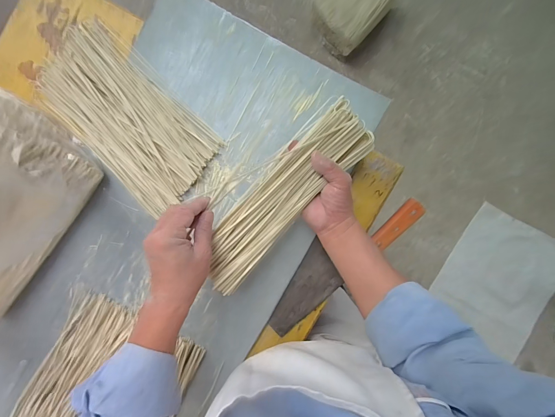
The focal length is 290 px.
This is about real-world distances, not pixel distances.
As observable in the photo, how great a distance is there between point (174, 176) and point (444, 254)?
1259 millimetres

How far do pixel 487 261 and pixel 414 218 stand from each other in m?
1.09

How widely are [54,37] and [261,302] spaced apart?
55.0cm

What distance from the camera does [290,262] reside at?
0.47 m

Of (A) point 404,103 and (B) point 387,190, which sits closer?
(B) point 387,190

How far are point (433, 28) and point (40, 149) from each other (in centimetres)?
140.7

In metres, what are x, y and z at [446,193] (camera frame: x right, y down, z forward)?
(0.750, -0.066, 1.285)

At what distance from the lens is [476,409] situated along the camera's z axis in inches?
9.19

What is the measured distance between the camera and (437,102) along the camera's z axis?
122.6 centimetres

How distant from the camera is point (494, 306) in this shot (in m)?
1.25

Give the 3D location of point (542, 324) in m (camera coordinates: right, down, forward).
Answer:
(1.167, 0.513, 1.280)

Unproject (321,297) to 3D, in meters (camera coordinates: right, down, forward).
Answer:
(0.073, 0.147, 0.478)

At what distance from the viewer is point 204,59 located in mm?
469

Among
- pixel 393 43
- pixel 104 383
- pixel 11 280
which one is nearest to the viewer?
pixel 104 383

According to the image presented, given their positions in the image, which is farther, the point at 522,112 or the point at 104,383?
the point at 522,112

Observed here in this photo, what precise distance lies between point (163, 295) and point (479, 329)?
1457 mm

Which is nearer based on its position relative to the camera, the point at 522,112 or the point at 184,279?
the point at 184,279

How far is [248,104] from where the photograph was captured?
0.47 m

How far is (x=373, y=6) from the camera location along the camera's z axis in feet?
3.35

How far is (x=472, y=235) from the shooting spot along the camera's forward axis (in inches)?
49.98

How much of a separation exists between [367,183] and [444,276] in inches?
42.12

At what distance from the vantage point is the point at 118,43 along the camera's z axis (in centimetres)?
46.0

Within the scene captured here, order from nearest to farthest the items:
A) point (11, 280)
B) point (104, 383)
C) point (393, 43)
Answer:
point (104, 383)
point (11, 280)
point (393, 43)
